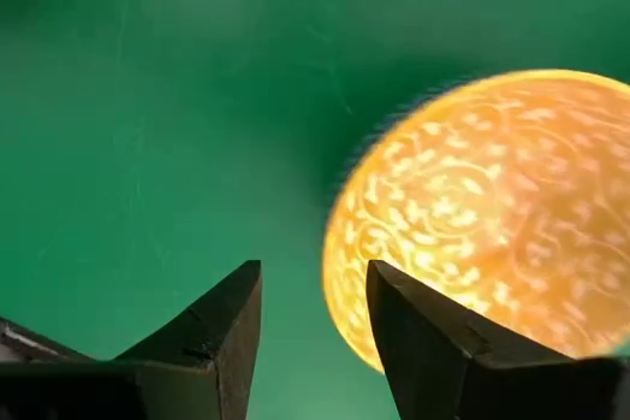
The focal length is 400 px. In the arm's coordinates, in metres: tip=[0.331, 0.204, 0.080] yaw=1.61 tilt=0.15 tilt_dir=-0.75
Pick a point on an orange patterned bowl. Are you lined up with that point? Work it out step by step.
Orange patterned bowl: pixel (506, 196)
Spot straight below the gripper: (328, 188)
Gap right in the picture ≈ 0.069 m
Gap up in the picture ≈ 0.004 m
Picture right, in the arm's axes = (cos(yaw), sin(yaw)) = (cos(1.61), sin(1.61)) = (-0.039, 0.999)
Picture up, in the arm's axes = (-sin(yaw), cos(yaw)) = (-0.999, -0.039)
Move = gap right × picture right + gap up × picture up = 0.069 × (-0.039, 0.999) + 0.004 × (-0.999, -0.039) = (-0.007, 0.069) m
Target = tip + move = (0.331, 0.204) + (-0.007, 0.069) = (0.324, 0.273) m
Length of the move = √((-0.007)² + 0.069²) = 0.069 m
Lined up (within 0.02 m)? 0.069 ≥ 0.02, so no
